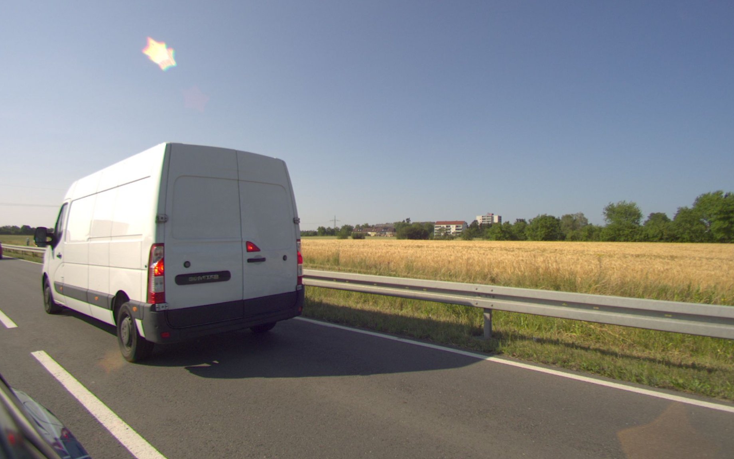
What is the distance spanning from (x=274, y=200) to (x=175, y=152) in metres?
1.30

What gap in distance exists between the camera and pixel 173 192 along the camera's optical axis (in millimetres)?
3805

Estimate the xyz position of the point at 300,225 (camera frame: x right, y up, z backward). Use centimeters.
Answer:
(-61, 3, -363)

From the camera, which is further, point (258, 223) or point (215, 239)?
point (258, 223)

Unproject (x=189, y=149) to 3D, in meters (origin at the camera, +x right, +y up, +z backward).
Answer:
(-1.66, 0.72, -3.70)

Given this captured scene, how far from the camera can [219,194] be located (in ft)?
10.1

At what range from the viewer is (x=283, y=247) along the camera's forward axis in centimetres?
347

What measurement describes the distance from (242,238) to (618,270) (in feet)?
43.9

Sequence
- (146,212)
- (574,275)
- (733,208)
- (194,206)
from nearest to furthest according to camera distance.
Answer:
(194,206)
(146,212)
(574,275)
(733,208)

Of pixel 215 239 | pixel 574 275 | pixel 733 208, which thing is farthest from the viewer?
pixel 733 208

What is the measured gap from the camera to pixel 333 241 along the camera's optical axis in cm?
390

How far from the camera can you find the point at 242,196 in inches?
129

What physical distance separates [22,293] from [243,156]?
35.7 ft

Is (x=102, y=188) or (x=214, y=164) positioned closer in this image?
(x=214, y=164)

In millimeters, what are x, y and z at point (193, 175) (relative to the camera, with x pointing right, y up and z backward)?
(-1588, 477, -3612)

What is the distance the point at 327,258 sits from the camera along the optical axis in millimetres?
3879

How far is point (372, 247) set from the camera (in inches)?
174

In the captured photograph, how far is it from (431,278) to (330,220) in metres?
2.49

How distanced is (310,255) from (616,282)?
1087cm

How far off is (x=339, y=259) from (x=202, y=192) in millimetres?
1411

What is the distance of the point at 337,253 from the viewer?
4.00 meters

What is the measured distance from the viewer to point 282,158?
140 inches

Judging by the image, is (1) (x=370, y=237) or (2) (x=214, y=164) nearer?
(2) (x=214, y=164)
